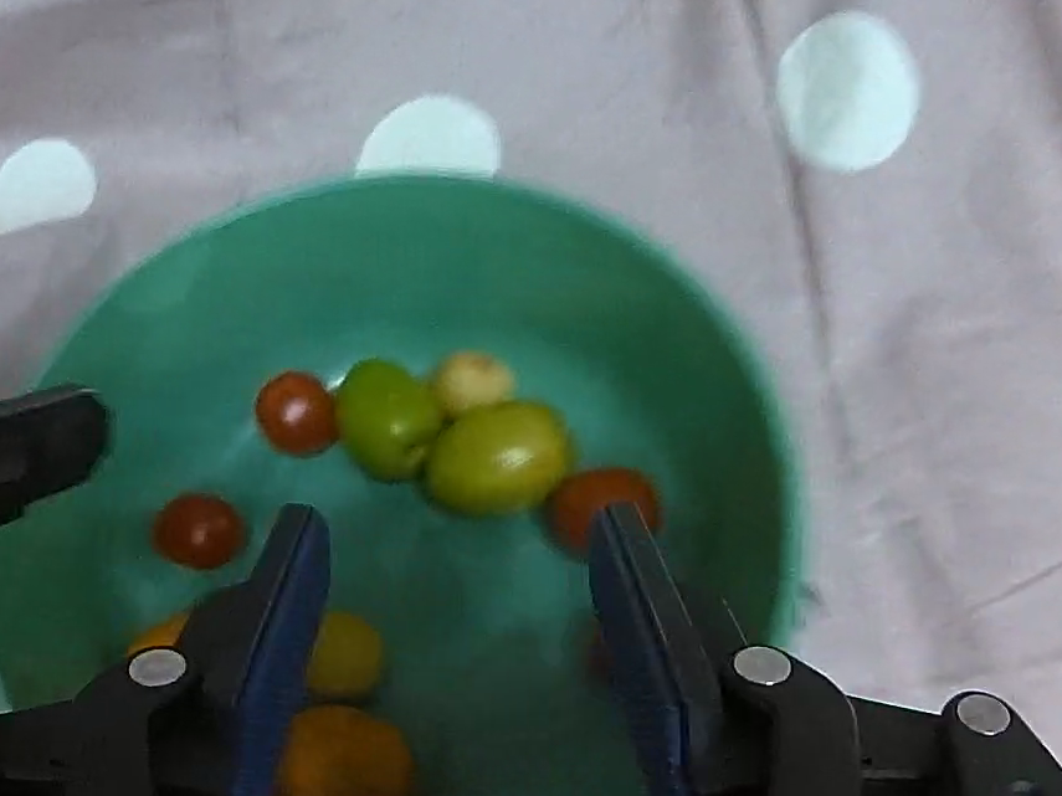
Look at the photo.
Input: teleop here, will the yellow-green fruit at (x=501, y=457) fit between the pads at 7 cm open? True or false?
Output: True
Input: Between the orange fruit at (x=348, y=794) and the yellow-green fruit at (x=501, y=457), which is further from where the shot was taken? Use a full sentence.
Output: Comparing how far the yellow-green fruit at (x=501, y=457) and the orange fruit at (x=348, y=794) are from the camera, the farther is the yellow-green fruit.
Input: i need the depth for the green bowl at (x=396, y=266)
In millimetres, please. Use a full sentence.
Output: The green bowl at (x=396, y=266) appears at a camera distance of 249 mm.
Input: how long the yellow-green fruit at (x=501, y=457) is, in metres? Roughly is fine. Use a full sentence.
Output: Along its longest axis, the yellow-green fruit at (x=501, y=457) measures 0.05 m.
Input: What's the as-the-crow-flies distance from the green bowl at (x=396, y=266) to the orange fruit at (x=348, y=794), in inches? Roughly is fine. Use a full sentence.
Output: The orange fruit at (x=348, y=794) lies at a distance from the green bowl at (x=396, y=266) of about 6 in.
